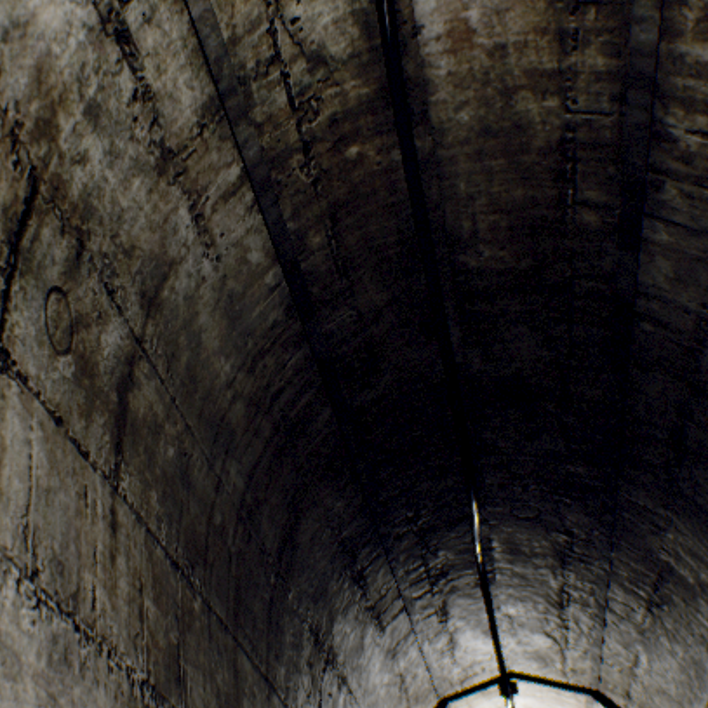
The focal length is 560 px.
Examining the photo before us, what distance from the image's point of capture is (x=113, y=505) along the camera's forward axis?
1.16m

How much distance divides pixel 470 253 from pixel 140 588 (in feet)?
3.93

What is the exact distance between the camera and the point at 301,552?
204 centimetres

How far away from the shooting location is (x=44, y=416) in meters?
0.98

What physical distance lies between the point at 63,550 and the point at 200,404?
533 mm

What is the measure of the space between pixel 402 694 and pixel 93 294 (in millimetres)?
3006

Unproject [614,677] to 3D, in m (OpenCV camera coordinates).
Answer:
(1.33, 1.69, 3.25)

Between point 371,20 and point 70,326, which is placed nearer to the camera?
point 70,326

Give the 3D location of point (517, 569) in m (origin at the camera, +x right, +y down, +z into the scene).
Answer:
(0.72, 0.98, 2.75)

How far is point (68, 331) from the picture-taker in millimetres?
1043

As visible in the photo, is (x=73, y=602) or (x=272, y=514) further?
(x=272, y=514)

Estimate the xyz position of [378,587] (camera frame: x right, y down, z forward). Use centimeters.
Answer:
(8, 102, 254)

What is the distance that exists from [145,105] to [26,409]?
2.15ft

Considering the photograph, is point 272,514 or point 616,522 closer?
point 272,514

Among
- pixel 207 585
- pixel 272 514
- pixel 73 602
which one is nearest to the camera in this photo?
pixel 73 602

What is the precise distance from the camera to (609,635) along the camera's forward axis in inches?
117

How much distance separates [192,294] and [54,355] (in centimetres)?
39

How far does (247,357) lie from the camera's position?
1.53m

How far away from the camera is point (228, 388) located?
4.97ft

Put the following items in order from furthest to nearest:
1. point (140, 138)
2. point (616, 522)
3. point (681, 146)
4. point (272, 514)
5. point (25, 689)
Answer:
point (616, 522) > point (272, 514) > point (681, 146) > point (140, 138) > point (25, 689)

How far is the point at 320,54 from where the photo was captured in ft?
3.96

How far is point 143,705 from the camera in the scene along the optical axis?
3.82ft

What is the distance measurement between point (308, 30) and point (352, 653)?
2488 mm
